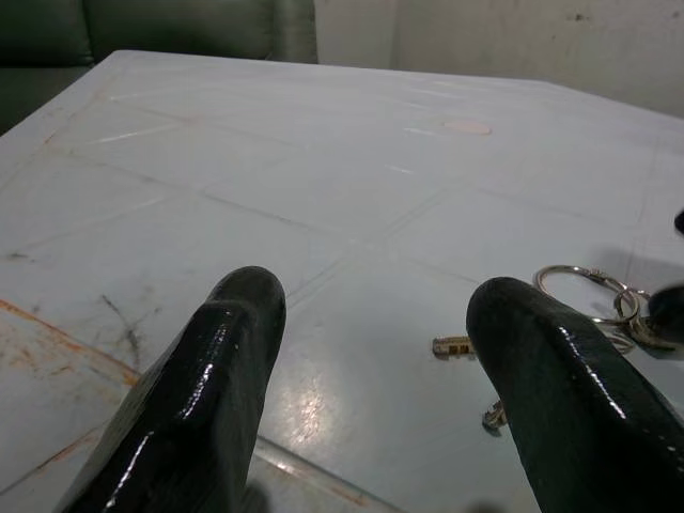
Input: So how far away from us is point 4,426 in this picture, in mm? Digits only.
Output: 110
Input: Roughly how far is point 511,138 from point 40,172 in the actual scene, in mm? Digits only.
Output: 372
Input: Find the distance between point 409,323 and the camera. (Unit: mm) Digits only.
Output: 159
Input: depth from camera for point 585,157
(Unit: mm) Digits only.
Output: 376
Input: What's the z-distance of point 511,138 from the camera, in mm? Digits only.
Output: 410
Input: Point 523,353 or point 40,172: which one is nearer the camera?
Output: point 523,353
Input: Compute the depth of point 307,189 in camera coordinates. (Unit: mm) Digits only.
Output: 258
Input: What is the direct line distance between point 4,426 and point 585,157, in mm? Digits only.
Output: 414
